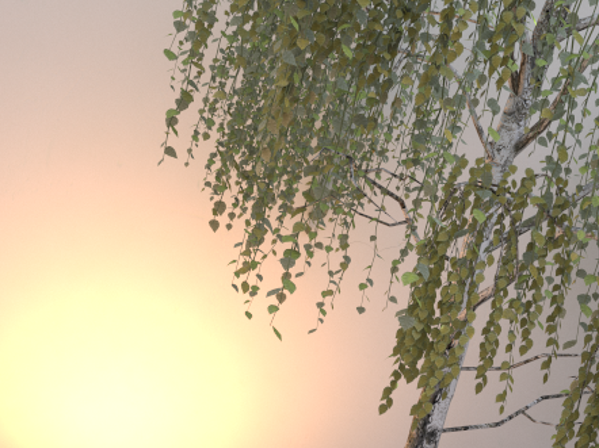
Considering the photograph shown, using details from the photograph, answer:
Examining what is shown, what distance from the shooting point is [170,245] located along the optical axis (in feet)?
12.1

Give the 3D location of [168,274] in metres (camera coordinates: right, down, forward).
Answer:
(-0.36, 0.16, 3.69)

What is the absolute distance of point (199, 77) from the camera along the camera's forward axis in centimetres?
336

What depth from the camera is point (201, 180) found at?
3.70 meters

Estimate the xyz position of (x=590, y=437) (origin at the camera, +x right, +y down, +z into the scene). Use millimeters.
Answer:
(555, 422, 2281)

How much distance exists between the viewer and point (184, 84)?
3.71m

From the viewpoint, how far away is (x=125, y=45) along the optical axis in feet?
12.2

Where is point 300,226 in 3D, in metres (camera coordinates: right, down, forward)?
(0.00, 0.01, 2.41)

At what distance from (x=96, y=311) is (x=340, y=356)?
2.20 feet

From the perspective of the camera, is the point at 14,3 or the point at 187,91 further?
the point at 14,3

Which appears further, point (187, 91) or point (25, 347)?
point (25, 347)

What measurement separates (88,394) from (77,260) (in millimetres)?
382

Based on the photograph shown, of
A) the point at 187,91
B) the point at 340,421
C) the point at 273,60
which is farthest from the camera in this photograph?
the point at 340,421

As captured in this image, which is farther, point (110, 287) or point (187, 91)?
point (110, 287)

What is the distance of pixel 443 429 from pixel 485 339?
0.89 metres

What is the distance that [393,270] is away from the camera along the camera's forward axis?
8.97ft

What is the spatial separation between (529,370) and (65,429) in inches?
52.4

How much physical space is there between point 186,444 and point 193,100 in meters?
1.02

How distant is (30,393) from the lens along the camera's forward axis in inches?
145

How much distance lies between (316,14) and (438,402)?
1.13m

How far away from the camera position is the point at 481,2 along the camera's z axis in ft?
7.50

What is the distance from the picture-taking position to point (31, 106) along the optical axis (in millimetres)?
3711

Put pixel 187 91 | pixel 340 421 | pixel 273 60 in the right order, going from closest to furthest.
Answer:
pixel 273 60 < pixel 187 91 < pixel 340 421
